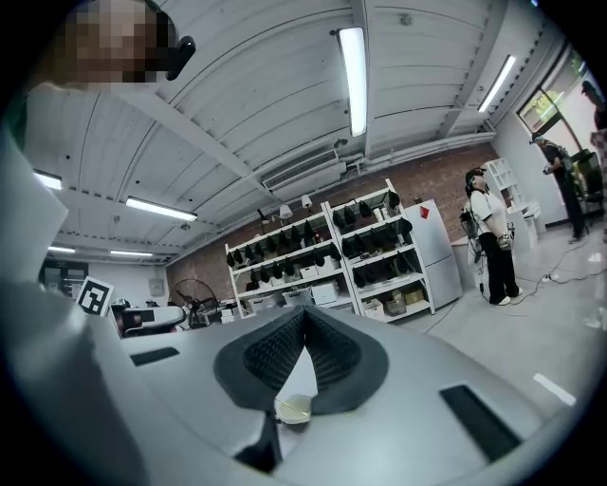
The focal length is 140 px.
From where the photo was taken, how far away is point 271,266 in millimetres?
2580

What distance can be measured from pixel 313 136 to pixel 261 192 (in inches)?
67.67

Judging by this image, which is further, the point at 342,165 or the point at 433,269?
the point at 342,165

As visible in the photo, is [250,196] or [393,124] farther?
[250,196]

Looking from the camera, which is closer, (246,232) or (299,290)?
(299,290)

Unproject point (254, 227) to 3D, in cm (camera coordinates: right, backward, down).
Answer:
(-123.6, -365.9, -31.7)

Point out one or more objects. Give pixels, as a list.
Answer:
- small pale round vessel [291,410]

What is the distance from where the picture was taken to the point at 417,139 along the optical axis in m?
2.319

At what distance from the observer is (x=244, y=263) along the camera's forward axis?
2.977 m

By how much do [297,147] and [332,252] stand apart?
186.6 centimetres

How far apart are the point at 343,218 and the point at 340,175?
1146 millimetres

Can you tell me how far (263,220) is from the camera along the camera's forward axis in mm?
2869

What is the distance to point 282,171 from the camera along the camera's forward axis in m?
2.640

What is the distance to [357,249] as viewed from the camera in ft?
6.595

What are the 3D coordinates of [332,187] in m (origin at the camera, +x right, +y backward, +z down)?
(0.682, -3.048, -1.154)

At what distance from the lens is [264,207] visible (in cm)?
369.7

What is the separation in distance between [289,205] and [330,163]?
4.571ft

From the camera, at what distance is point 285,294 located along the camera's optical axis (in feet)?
7.489
